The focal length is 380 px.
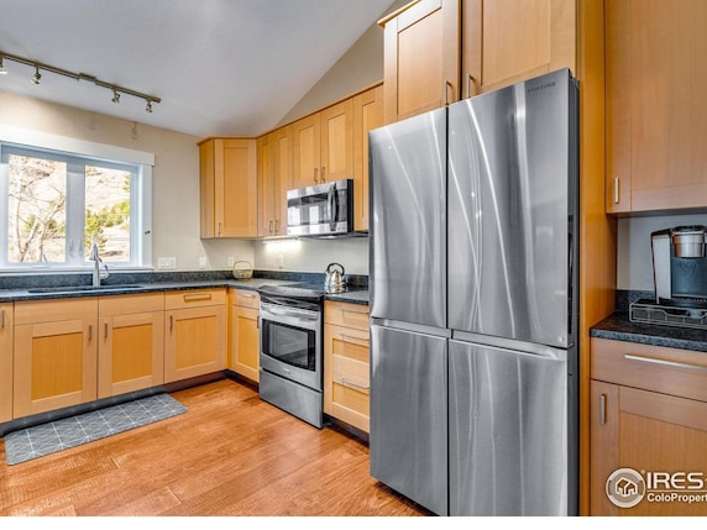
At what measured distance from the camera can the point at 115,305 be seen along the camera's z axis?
295 centimetres

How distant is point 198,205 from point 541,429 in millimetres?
3680

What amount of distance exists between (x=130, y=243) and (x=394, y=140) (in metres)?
2.96

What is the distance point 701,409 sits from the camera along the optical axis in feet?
3.93

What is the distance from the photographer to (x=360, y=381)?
2.35 meters

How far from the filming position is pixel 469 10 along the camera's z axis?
1.71 metres

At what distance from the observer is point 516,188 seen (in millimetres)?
1394

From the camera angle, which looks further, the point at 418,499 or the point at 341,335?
the point at 341,335

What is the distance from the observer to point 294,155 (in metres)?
3.25

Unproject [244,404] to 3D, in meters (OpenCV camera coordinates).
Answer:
(-0.87, 1.11, 3.04)

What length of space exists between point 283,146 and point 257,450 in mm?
2418

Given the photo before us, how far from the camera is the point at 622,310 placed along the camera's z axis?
5.91 feet

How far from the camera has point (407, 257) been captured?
175 centimetres

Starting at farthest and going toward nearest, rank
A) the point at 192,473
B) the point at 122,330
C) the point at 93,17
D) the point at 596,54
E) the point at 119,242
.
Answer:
1. the point at 119,242
2. the point at 122,330
3. the point at 93,17
4. the point at 192,473
5. the point at 596,54

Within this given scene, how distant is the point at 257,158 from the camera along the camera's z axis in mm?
3712

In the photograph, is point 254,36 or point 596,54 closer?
point 596,54

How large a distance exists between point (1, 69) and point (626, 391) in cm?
396

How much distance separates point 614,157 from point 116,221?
383cm

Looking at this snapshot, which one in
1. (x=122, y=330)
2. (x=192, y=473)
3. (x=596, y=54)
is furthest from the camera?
(x=122, y=330)

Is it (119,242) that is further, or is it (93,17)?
(119,242)

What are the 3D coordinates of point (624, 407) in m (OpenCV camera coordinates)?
(0.98, 0.51, 1.34)

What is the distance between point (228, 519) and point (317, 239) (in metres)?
2.21

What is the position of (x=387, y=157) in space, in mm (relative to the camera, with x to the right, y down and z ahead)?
(164, -517, 1825)
